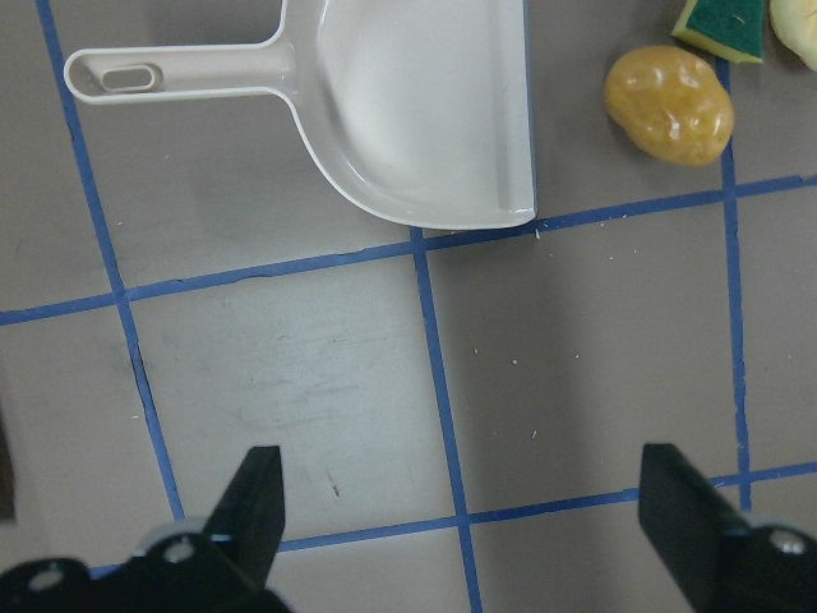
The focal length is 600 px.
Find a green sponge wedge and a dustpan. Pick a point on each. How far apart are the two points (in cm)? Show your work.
Green sponge wedge: at (724, 28), depth ≈ 40.5 cm
Dustpan: at (404, 92), depth ≈ 43.6 cm
Gap in the image plane ≈ 22.1 cm
Depth gap = 43.6 - 40.5 = 3.1 cm
Distance = √(gap in the image plane² + depth gap²) = √(22.1² + 3.1²) = 22.3 cm
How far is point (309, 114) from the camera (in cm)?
42.9
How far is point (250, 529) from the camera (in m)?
0.112
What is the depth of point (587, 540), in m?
0.516
